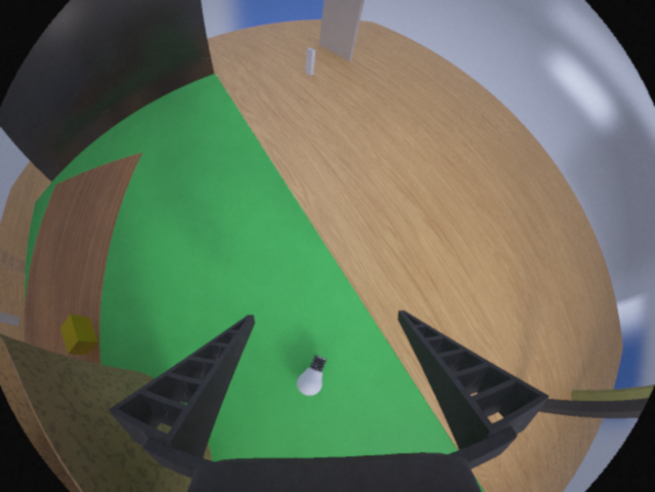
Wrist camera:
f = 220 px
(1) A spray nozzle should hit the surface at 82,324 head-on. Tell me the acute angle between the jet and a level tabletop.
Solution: around 0 deg
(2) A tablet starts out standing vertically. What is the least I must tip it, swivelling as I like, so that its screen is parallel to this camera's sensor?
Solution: around 68 deg
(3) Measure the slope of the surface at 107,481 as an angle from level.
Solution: around 83 deg
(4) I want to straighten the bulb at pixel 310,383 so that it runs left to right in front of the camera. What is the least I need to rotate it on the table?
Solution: around 68 deg
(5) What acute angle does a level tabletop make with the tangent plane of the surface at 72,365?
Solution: around 79 deg
